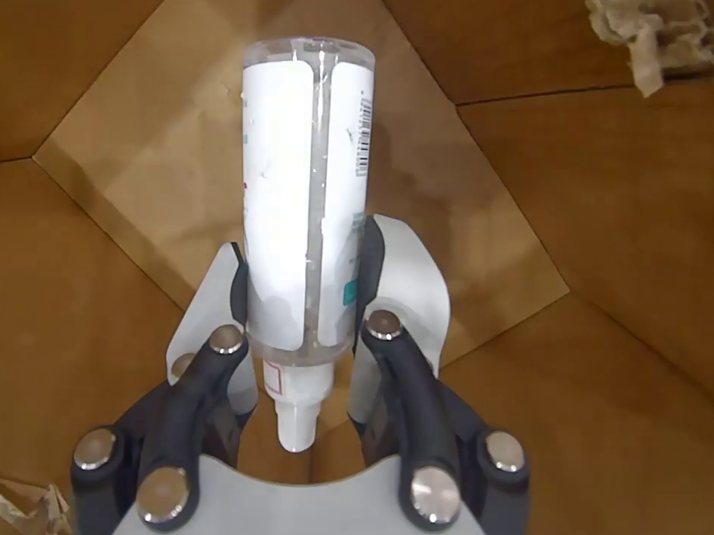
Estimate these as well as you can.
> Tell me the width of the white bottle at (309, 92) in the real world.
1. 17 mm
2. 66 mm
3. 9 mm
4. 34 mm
4
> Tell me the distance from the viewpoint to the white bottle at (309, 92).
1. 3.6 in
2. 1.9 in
1
